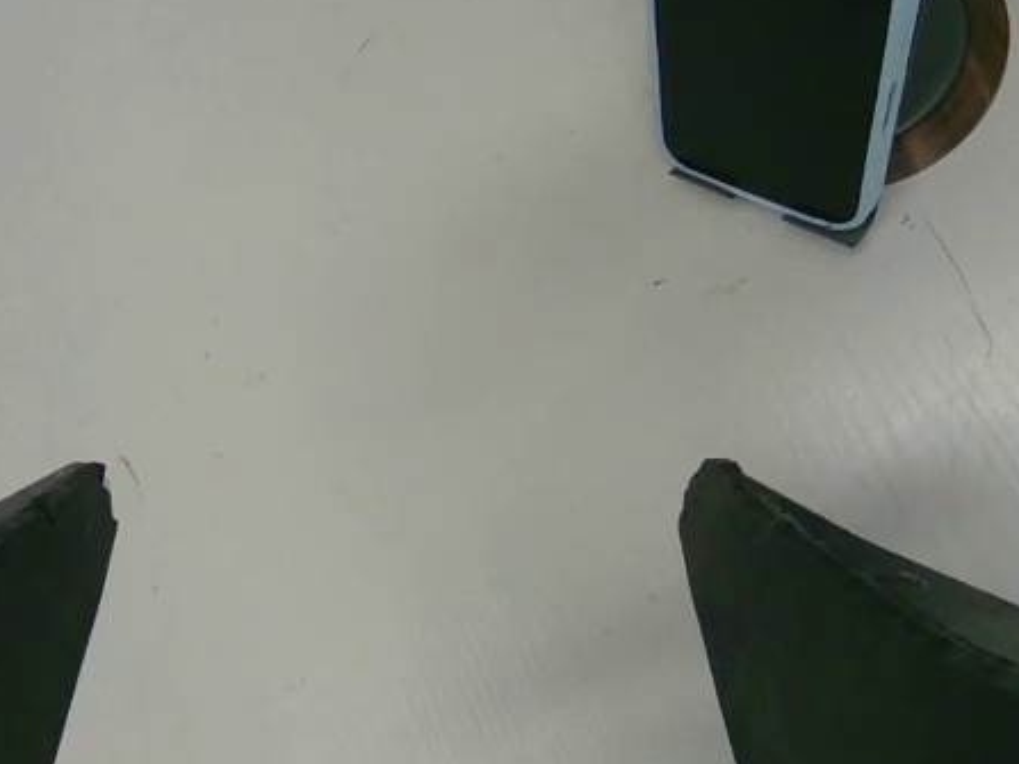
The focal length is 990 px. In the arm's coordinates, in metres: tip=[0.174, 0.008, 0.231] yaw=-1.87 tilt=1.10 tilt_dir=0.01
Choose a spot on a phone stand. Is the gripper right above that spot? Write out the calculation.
Phone stand: pixel (965, 64)
Where the gripper would land: (726, 481)
Gap right in the image ~ 0.080 m
Gap up in the image ~ 0.129 m
Image right, in the arm's axes = (cos(yaw), sin(yaw)) = (cos(-1.87), sin(-1.87)) = (-0.295, -0.956)
Image up, in the arm's axes = (-sin(yaw), cos(yaw)) = (0.956, -0.295)
Move = gap right * image right + gap up * image up = 0.080 * (-0.295, -0.956) + 0.129 * (0.956, -0.295) = (0.100, -0.115) m
New position = tip + move = (0.174, 0.008) + (0.100, -0.115) = (0.274, -0.107) m
Distance to move = sqrt(0.100**2 + (-0.115)**2) = 0.152 m
Lined up (within 0.02 m)? 0.152 >= 0.02, so no
